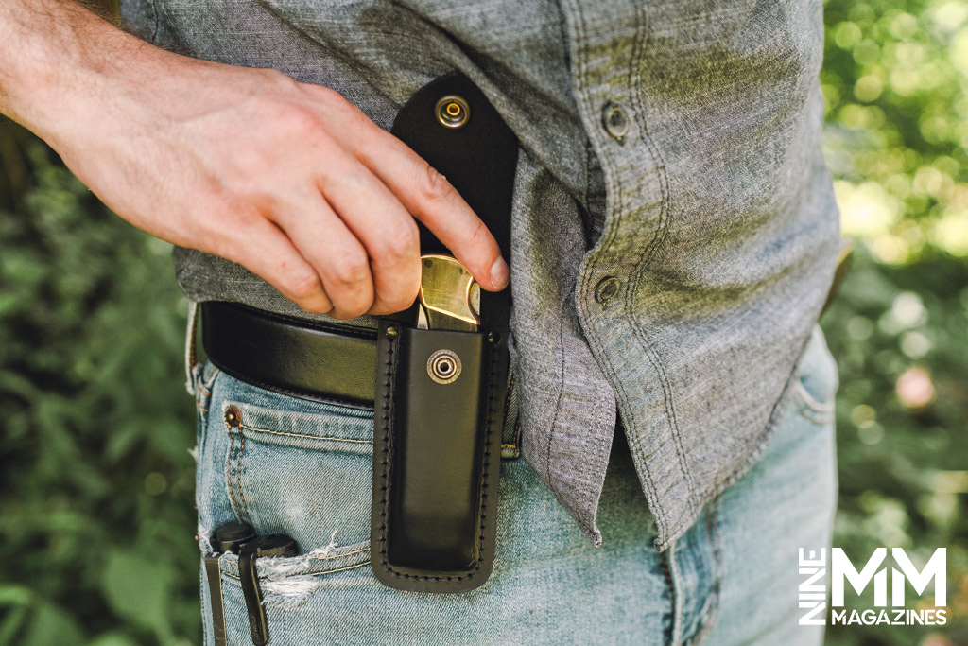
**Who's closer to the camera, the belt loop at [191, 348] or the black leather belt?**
black leather belt

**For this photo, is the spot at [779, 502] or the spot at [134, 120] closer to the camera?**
spot at [134, 120]

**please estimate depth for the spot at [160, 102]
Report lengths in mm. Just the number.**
341

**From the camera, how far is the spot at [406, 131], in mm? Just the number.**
359

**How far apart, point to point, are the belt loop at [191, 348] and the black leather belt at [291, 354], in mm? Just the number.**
96

